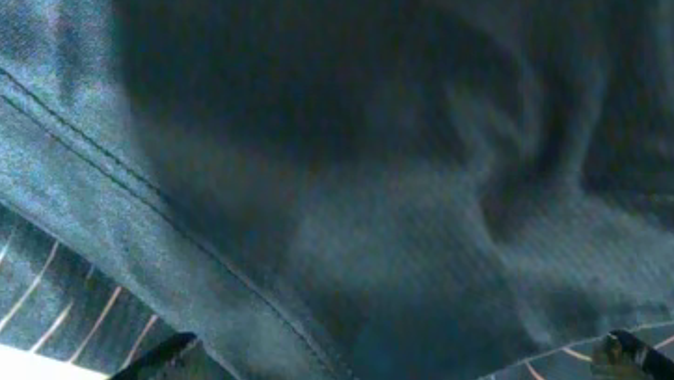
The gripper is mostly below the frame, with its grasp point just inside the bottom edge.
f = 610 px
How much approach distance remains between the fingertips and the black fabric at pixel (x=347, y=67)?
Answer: 38 mm more.
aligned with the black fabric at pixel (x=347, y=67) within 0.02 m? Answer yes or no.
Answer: No.
